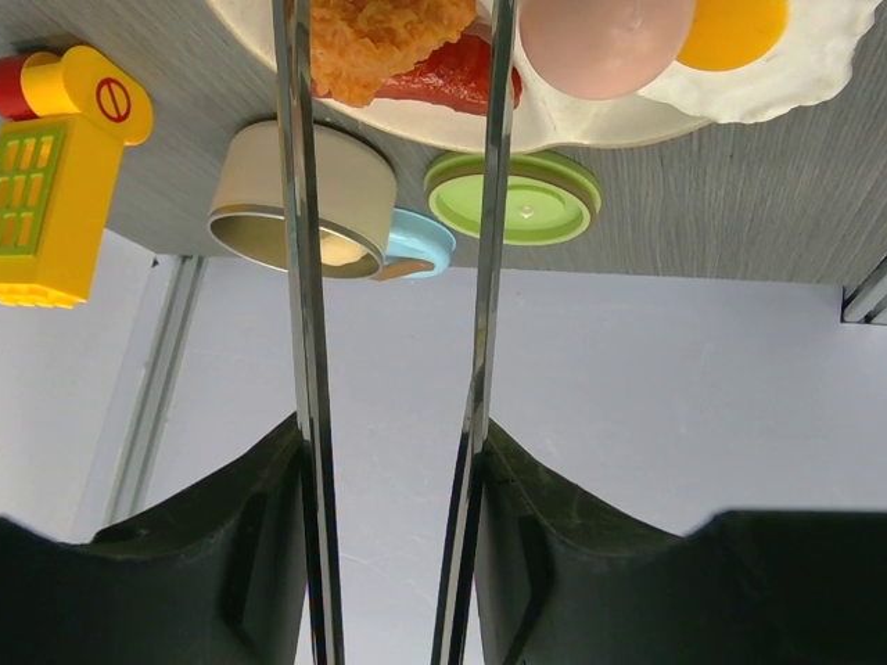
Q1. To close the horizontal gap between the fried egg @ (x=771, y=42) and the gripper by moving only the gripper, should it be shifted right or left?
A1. right

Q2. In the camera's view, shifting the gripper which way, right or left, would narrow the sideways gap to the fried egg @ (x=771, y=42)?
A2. right

